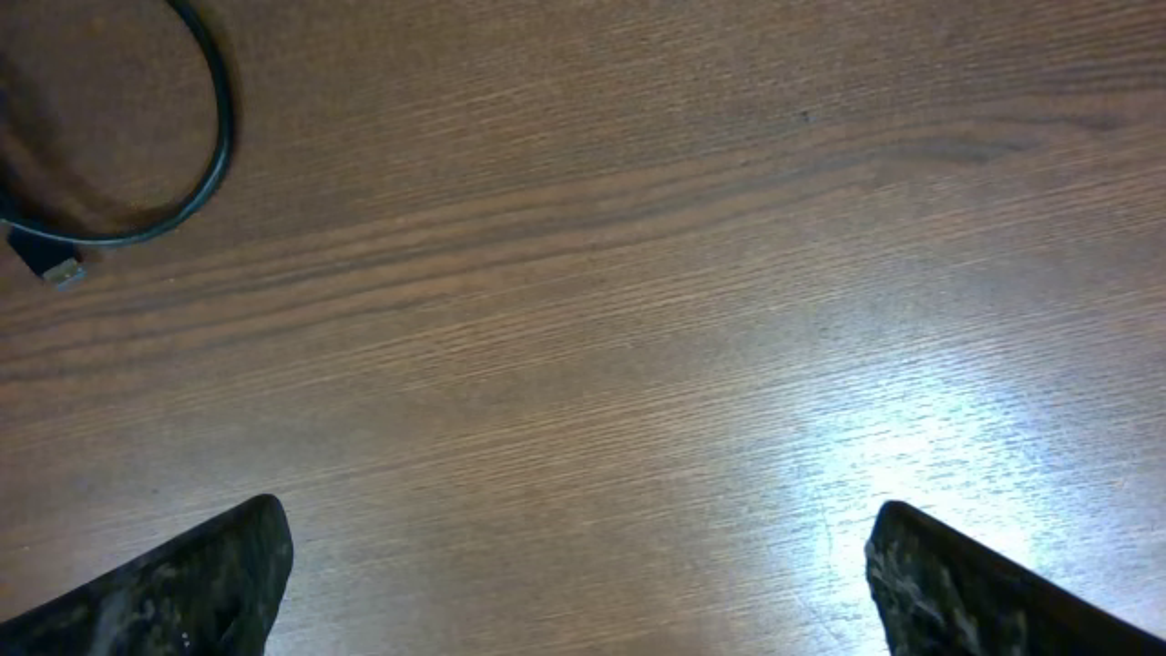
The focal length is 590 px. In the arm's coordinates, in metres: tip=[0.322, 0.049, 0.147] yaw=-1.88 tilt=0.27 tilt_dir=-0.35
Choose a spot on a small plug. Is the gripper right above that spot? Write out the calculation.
Small plug: pixel (50, 256)
Where the gripper would land: (575, 347)
Error right in the image ≈ -0.219 m
Error up in the image ≈ 0.038 m
Image right, in the arm's axes = (cos(yaw), sin(yaw)) = (cos(-1.88), sin(-1.88)) = (-0.304, -0.953)
Image up, in the arm's axes = (-sin(yaw), cos(yaw)) = (0.953, -0.304)
Move = error right * image right + error up * image up = -0.219 * (-0.304, -0.953) + 0.038 * (0.953, -0.304) = (0.103, 0.197) m
Target = tip + move = (0.322, 0.049) + (0.103, 0.197) = (0.425, 0.246) m
Distance to move = sqrt(0.103^2 + 0.197^2) = 0.222 m
Lined up (within 0.02 m)? 0.222 >= 0.02, so no
